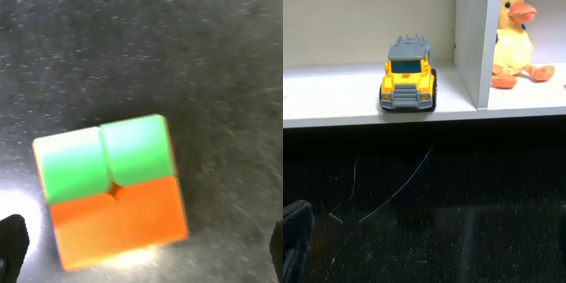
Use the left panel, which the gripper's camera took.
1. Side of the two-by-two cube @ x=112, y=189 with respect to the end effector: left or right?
left
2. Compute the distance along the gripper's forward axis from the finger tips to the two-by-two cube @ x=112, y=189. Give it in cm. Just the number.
0.5
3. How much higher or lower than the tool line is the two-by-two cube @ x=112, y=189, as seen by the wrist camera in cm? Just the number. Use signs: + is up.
+1.2
